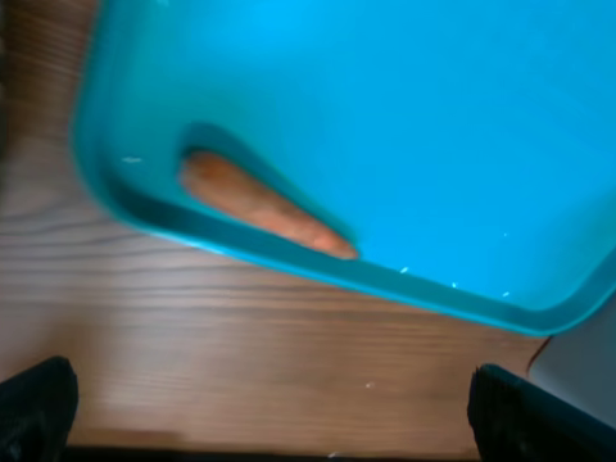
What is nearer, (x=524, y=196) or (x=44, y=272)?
(x=44, y=272)

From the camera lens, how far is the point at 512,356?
40.0 cm

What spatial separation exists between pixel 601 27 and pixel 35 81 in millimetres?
309

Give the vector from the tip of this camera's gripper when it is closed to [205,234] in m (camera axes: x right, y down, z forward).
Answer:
(-0.050, -0.032, 0.139)

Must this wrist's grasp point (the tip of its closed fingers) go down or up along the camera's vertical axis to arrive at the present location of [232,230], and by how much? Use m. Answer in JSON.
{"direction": "up", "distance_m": 0.034}

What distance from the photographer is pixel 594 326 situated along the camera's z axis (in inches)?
14.72

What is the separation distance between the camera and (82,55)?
184 mm

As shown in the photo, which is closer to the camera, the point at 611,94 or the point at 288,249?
the point at 288,249

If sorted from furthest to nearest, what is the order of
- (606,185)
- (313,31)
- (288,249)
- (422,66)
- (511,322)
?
(511,322) → (606,185) → (288,249) → (422,66) → (313,31)

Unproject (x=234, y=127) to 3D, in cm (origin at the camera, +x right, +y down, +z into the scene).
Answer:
(-4.0, -5.5, 22.0)

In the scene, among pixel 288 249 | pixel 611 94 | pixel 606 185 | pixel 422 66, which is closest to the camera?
pixel 422 66

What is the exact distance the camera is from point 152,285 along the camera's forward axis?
253mm

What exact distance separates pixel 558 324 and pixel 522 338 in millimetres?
34

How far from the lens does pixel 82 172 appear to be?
194 millimetres

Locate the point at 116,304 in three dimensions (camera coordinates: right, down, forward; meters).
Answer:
(-0.120, 0.046, 0.252)

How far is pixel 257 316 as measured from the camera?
289 millimetres

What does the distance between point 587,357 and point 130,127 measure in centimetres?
40.2

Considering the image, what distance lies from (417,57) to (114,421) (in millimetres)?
320

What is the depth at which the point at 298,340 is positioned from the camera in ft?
1.02

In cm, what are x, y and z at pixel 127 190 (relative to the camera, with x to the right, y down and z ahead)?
(-9.7, -2.2, 21.6)

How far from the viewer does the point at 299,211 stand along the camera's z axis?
0.803 ft

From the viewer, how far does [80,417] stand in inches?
11.34

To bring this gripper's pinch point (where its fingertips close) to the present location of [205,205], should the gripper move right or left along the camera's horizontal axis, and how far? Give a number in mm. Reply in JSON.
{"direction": "left", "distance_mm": 50}

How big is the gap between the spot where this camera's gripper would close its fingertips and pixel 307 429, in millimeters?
307

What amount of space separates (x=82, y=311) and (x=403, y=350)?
247 millimetres

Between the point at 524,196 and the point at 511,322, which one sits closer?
the point at 524,196

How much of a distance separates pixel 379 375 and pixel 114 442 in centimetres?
21.9
